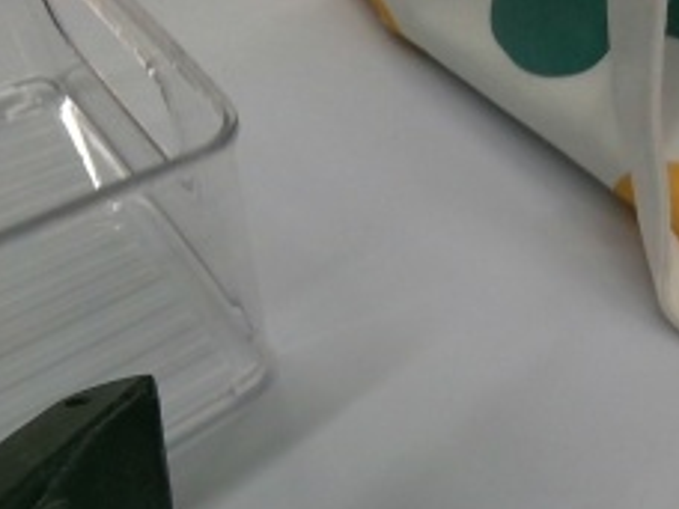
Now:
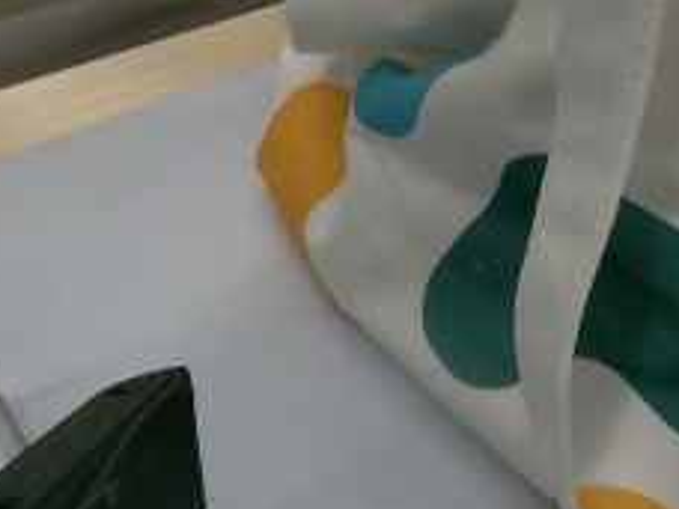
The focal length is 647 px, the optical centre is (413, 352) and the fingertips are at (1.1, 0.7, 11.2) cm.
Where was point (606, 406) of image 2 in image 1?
out of view
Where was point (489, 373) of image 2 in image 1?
[560, 61]
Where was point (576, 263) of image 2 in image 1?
out of view
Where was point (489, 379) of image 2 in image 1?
[560, 67]
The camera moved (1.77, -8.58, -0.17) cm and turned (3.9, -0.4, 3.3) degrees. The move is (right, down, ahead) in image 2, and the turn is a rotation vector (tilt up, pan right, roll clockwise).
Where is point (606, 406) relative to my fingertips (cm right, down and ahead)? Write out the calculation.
In image 1: out of view, so can't triangulate
Depth by eye ≈ 19.2 cm
Right of the camera = (x − centre x) × depth / focal length = (606 − 413) × 19.2 / 647 = 5.7 cm
Down from the camera = (y − centre y) × depth / focal length = (406 − 352) × 19.2 / 647 = 1.6 cm
From the fingertips = (right, down, depth) − fingertips = (5.7, 1.6, 19.2) − (1.1, 0.7, 11.2) = (4.6, 0.9, 8.0) cm
Is that point where the fingertips would close? no
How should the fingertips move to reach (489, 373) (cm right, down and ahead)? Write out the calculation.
In image 1: (560, 61)
Lens distortion: small
Corrected for the turn = (560, 61) rotated by (-3.9, 0.4, -3.3) degrees = (545, 104)
Disparity in y = 104 − 373 = -269 px
Pixels from centre = 104 − 352 = -248 px
Depth = (focal length × move down − pixels from centre × move ahead) / disparity = (647 × (-8.58) − (-248) × (-0.17)) / (-269) = (-5551.26 − 42.16) / (-269) = -5593.42 / (-269) = 20.8 cm
Right of the camera = (x − centre x) × depth / focal length = (489 − 413) × 20.8 / 647 = 2.4 cm
Down from the camera = (y − centre y) × depth / focal length = (373 − 352) × 20.8 / 647 = 0.7 cm
From the fingertips = (right, down, depth) − fingertips = (2.4, 0.7, 20.8) − (1.1, 0.7, 11.2) = (1.3, 0.0, 9.6) cm
Is that point where the fingertips would close? no
